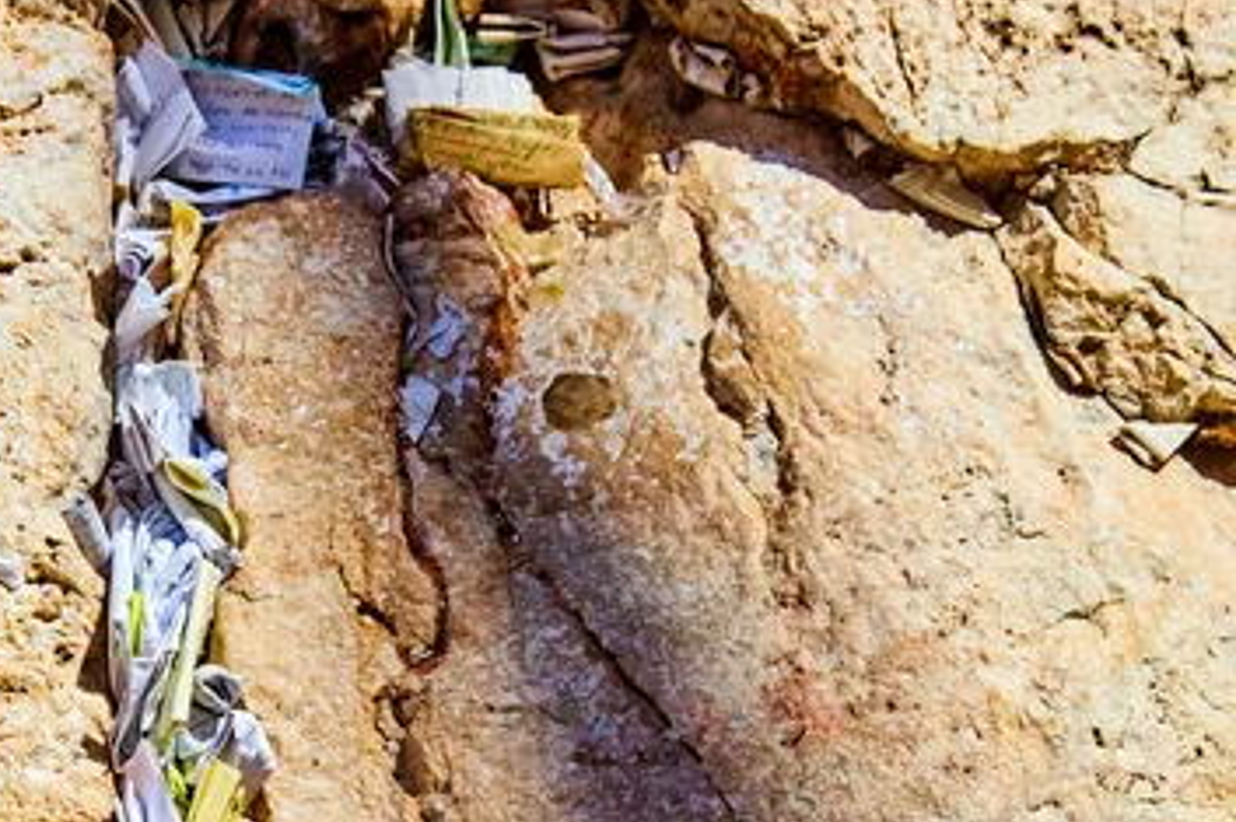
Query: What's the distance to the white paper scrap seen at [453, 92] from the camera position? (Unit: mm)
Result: The depth is 1279 mm.
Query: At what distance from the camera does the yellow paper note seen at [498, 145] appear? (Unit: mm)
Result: Depth: 1269 mm.
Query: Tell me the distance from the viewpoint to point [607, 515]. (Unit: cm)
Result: 121.4 cm from the camera.
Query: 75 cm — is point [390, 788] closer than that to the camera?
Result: no
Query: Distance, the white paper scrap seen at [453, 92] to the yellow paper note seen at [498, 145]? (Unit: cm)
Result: About 2.9 cm, straight-line.
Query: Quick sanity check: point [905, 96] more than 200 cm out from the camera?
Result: no
